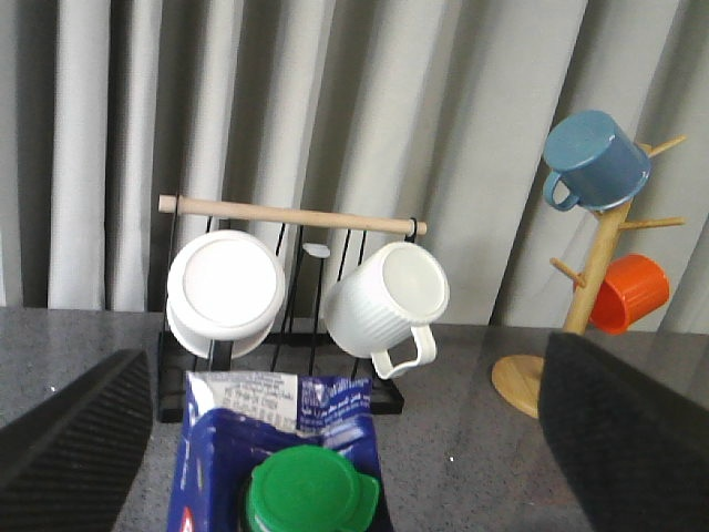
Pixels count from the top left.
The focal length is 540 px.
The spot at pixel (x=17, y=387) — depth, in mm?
465 mm

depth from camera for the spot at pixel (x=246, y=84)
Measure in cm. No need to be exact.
57 cm

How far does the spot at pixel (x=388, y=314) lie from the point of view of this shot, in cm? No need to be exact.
44 cm

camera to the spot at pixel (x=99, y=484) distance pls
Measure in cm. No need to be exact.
8 cm

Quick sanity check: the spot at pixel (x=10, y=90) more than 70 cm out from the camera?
no

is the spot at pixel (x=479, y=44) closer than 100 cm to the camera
yes

